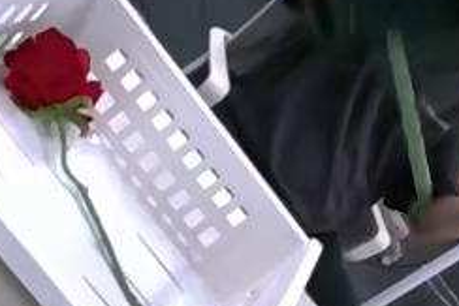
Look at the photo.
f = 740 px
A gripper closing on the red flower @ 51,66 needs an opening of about 7 cm.
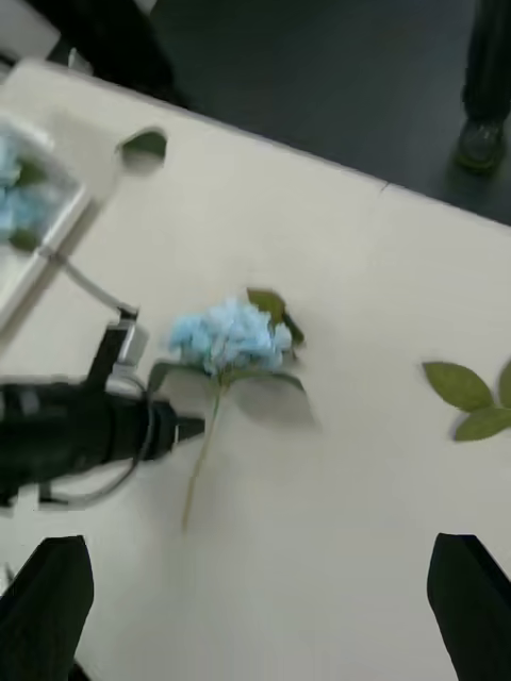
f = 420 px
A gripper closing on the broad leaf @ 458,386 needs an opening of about 4 cm.
